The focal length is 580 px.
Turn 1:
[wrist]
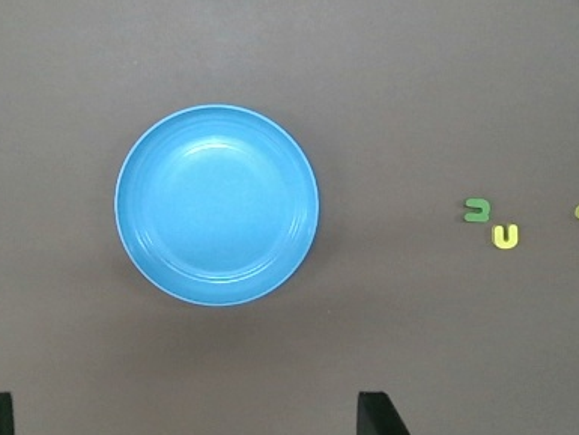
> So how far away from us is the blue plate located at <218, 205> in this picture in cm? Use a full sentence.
The blue plate located at <218, 205> is at a depth of 58.0 centimeters.
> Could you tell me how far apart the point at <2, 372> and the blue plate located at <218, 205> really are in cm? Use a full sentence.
The distance separating the point at <2, 372> and the blue plate located at <218, 205> is roughly 29.3 centimeters.
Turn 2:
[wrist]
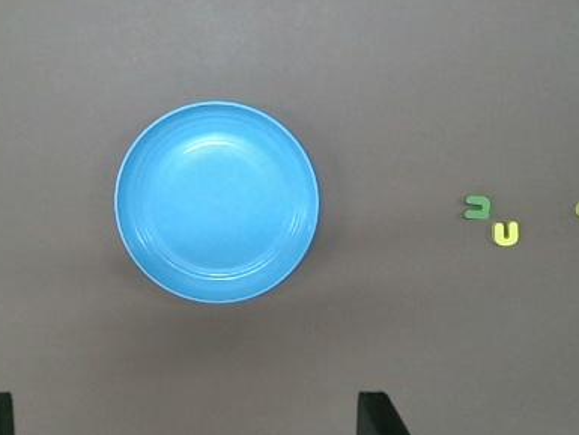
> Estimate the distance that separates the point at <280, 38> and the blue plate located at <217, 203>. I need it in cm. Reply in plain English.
Straight-line distance, the point at <280, 38> to the blue plate located at <217, 203>: 17.4 centimeters.
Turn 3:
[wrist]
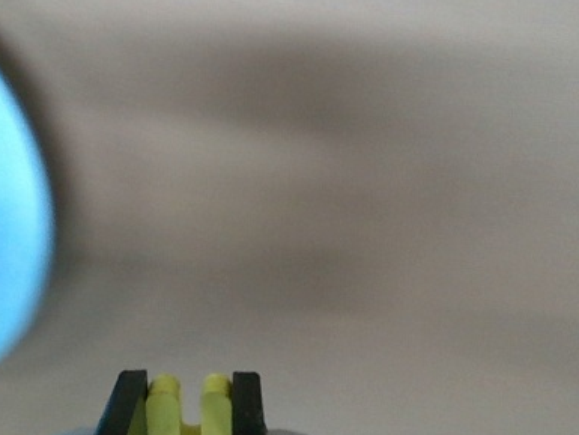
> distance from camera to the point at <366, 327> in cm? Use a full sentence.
The z-distance from the camera to the point at <366, 327> is 26.0 centimeters.
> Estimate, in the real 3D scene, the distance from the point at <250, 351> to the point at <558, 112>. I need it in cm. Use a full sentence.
Between the point at <250, 351> and the point at <558, 112>, the distance is 15.8 centimeters.
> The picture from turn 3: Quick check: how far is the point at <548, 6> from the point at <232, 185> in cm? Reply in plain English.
Straight-line distance, the point at <548, 6> to the point at <232, 185>: 13.0 centimeters.
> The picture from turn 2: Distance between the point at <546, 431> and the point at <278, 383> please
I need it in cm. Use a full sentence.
The distance separating the point at <546, 431> and the point at <278, 383> is roughly 28.7 centimeters.
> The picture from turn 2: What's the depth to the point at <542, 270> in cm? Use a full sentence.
The distance from the camera to the point at <542, 270> is 62.5 centimeters.
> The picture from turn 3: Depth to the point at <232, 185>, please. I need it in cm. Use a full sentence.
Along the camera's viewing axis, the point at <232, 185> is 23.3 centimeters out.
